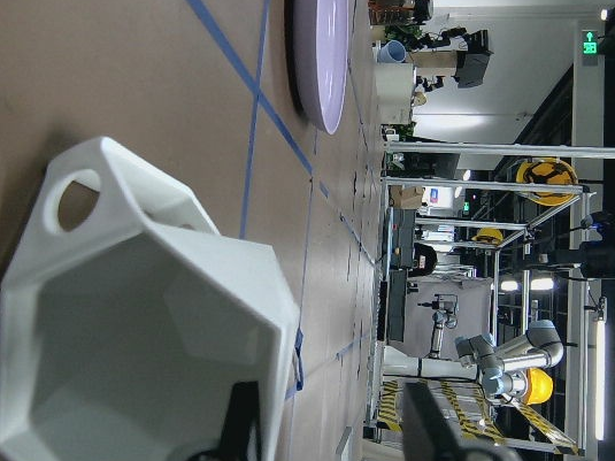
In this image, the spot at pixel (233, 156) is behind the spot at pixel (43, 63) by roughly eighteen centimetres.
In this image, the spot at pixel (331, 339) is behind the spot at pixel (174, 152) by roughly sixty-four centimetres.
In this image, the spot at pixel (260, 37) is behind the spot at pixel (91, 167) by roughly twenty-one centimetres.
